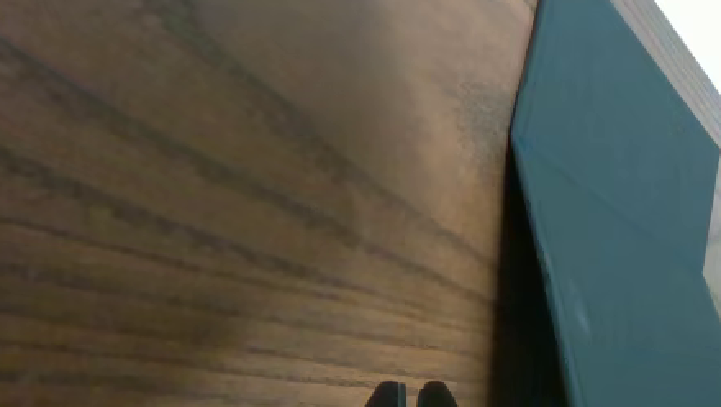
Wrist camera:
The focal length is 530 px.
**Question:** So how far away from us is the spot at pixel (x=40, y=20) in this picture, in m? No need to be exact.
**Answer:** That's 0.09 metres.

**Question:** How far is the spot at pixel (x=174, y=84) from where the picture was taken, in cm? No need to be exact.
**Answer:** Roughly 11 centimetres.

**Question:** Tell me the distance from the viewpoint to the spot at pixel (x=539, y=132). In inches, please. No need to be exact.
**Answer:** Close to 7 inches.

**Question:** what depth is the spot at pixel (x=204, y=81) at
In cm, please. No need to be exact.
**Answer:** 11 centimetres.

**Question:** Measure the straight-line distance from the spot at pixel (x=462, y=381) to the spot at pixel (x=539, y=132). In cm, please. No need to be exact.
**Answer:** 9 centimetres

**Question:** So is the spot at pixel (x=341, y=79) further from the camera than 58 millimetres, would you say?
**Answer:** yep

